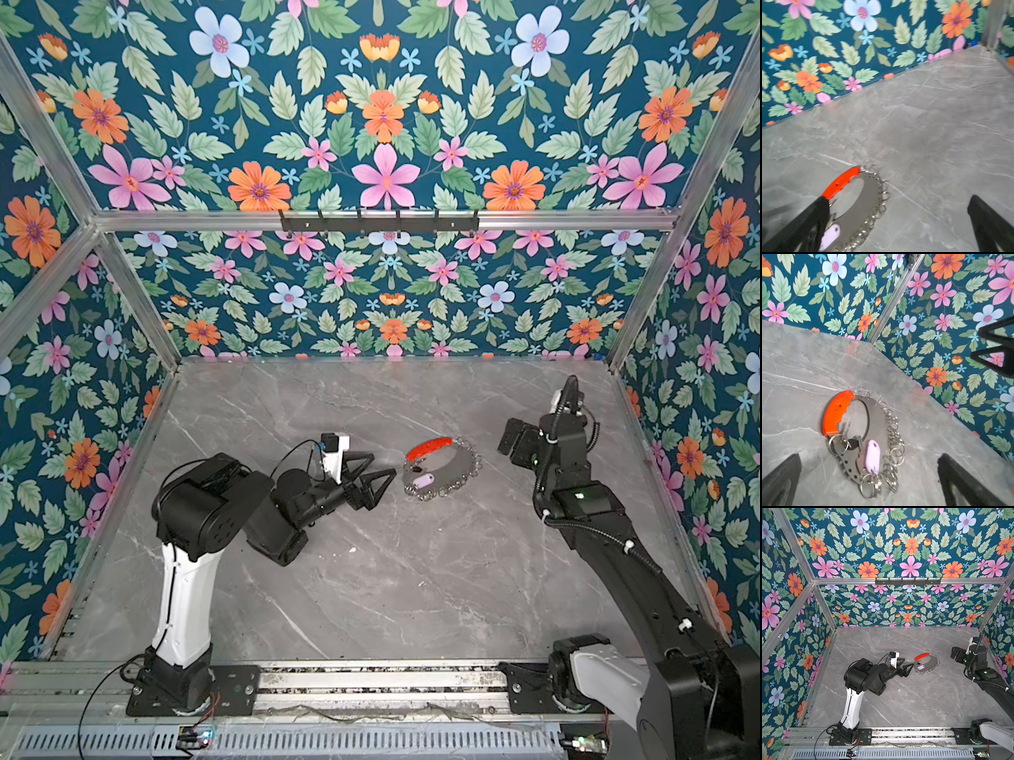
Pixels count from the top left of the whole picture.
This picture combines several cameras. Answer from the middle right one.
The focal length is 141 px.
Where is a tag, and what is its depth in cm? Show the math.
Position in the image: (872, 455)
Edges: (871, 473), (874, 440)
Size in the image = √((874 - 871)² + (473 - 440)²) = 33 px
Physical size ≈ 4.5 cm
Distance = focal length · physical size / size in the image = 141 · 4.5 / 33 = 19.2 cm
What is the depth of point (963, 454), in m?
0.359
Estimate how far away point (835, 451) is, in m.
0.175
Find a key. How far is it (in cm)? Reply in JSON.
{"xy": [860, 461], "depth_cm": 18.0}
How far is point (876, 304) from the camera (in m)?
0.640
